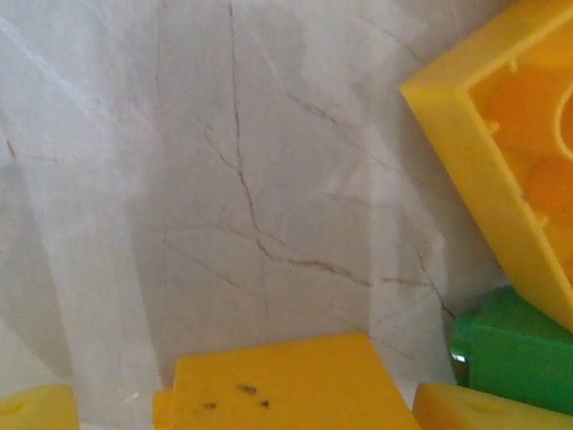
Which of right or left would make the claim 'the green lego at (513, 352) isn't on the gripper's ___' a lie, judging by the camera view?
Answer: right
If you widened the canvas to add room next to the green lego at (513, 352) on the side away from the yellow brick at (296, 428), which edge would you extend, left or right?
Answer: right
